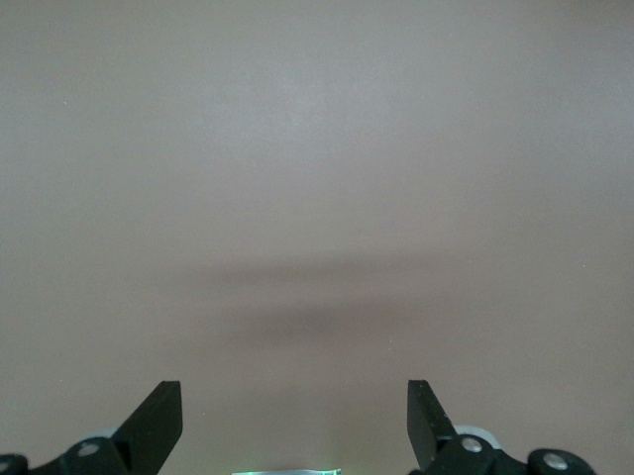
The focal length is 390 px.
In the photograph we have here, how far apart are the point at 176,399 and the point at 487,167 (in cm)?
57.2

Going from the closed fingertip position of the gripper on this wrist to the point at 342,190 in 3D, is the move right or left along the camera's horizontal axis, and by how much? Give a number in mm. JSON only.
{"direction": "right", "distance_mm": 44}

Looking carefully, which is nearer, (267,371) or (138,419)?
(138,419)

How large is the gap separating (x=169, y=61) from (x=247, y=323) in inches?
16.20

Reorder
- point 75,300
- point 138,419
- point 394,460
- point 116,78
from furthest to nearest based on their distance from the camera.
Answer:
point 394,460 → point 75,300 → point 116,78 → point 138,419

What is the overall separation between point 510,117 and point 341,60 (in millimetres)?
269

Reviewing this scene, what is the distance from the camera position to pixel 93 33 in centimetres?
54.0

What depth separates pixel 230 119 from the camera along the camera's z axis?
0.567 meters

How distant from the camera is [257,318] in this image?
0.624 meters

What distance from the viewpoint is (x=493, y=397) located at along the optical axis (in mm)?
662

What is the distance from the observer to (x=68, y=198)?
58.1 centimetres

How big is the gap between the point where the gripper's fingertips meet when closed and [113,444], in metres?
0.074

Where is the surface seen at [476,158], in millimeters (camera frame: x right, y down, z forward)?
(241, -128, 588)

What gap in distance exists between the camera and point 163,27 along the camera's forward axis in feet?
1.776

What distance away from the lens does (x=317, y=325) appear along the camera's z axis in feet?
2.064

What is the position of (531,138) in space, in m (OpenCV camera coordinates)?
(0.324, -0.159, 0.584)

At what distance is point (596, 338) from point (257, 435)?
60.6cm

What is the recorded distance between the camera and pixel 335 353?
0.639m

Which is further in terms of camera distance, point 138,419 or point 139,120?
point 139,120

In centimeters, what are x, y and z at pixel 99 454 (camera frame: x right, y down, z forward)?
(-5.9, 5.7, 10.1)

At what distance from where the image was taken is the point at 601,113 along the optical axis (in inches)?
22.83

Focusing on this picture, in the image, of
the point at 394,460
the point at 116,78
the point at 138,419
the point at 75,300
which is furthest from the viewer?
the point at 394,460

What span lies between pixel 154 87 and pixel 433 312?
0.553m

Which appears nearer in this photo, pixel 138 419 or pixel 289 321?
pixel 138 419

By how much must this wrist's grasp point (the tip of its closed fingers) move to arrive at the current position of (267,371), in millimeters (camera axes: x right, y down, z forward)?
(-77, 155, 477)

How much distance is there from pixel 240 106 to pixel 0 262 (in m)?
0.449

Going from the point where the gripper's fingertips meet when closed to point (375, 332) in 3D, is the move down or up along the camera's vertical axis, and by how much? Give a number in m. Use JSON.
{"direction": "down", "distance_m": 0.087}
